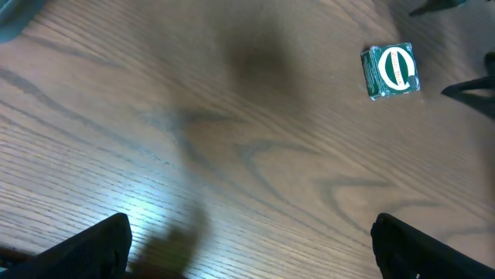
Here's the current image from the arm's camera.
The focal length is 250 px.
Q1. Any idea how wide the packet seen at (390, 71) is? Give it in mm. Use a full sentence.
A1. In reality, the packet seen at (390, 71) is 66 mm wide.

Q2. Please tell me the depth of the packet seen at (390, 71) as seen from the camera. Give it in mm. Use a full sentence.
A2. From where the picture was taken, the packet seen at (390, 71) is about 317 mm away.

